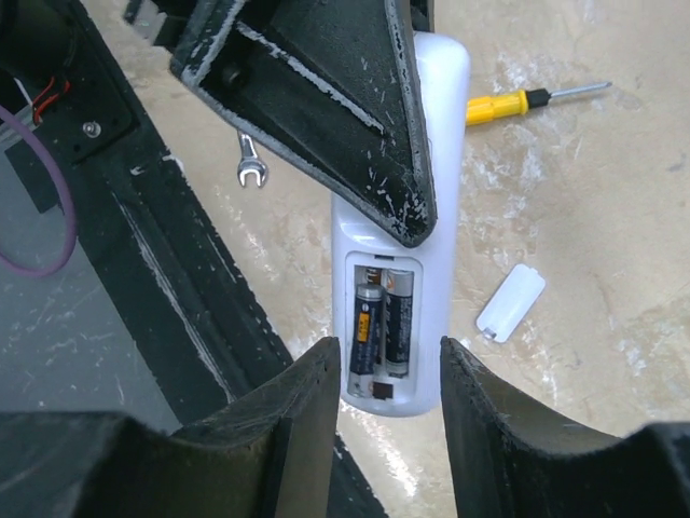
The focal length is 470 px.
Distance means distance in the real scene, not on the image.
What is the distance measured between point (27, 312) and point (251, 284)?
0.664 feet

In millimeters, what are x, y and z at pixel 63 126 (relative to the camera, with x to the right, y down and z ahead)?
(-238, -112, 424)

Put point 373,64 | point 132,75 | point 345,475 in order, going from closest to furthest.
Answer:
1. point 373,64
2. point 345,475
3. point 132,75

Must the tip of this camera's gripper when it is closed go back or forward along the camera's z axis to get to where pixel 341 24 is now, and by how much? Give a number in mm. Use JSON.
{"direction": "back", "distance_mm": 20}

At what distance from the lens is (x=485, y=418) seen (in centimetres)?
7.9

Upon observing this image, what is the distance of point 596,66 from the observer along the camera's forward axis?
13.51 inches

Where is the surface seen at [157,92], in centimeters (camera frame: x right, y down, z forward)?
(-15.6, -14.0, 41.4)

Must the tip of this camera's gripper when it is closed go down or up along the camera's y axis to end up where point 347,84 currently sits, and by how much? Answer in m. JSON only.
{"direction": "up", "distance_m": 0.077}

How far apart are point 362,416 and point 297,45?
0.30 m

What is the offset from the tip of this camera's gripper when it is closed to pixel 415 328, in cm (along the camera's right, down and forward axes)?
(1.1, -0.3, 2.0)

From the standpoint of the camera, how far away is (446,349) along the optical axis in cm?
12.4

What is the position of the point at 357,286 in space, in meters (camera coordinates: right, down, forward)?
(0.005, 0.010, 0.168)

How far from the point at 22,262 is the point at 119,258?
0.295ft

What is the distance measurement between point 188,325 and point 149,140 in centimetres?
16.0

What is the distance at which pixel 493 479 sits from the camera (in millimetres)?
67

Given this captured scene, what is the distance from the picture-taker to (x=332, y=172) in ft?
0.47

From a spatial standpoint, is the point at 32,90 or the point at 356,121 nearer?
the point at 356,121

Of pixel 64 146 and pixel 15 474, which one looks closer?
pixel 15 474

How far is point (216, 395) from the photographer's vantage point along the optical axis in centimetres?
39.3

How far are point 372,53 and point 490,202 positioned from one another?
0.25m

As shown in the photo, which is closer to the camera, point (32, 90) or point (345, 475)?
point (345, 475)

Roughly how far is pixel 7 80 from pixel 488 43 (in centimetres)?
41.1

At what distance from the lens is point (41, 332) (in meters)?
0.43

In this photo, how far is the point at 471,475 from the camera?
0.09 meters

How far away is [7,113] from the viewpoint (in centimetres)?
36.6

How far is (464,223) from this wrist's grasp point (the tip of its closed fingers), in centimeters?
23.3

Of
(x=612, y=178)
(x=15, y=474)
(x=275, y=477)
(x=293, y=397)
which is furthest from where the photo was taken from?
(x=612, y=178)
